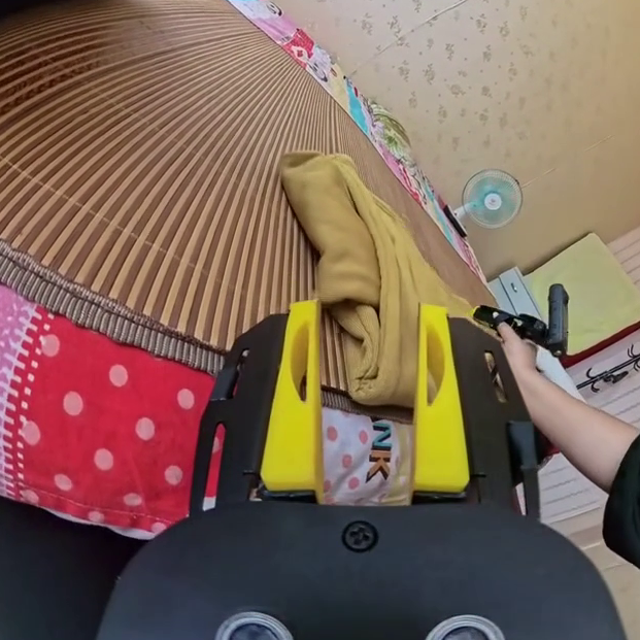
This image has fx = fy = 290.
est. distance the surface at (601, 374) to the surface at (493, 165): 7.9 ft
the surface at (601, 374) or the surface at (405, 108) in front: the surface at (405, 108)
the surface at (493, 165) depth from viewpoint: 6.4 ft
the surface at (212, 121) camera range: 1.0 ft
